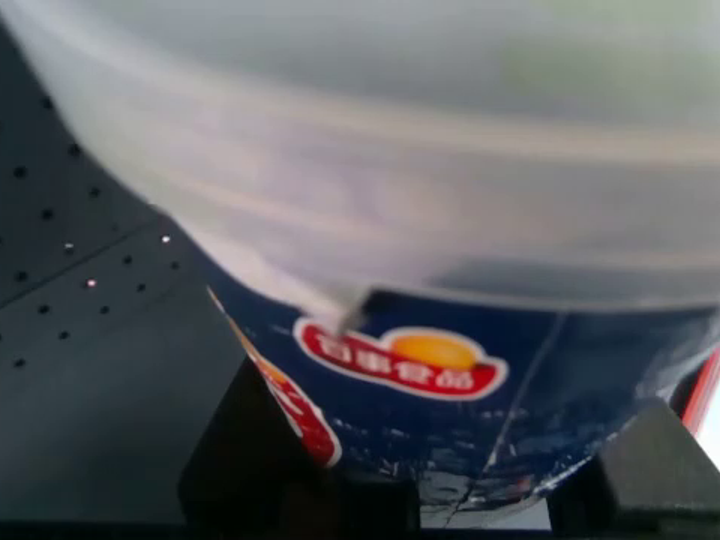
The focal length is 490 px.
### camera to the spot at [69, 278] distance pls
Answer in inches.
10.9 in

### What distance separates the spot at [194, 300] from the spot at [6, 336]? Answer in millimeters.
104 mm

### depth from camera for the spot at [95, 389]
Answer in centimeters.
29.9 cm

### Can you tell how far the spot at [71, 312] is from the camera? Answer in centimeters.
28.8 cm

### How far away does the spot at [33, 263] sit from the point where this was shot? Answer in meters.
0.259 m

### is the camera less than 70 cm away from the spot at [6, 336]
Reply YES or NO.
YES

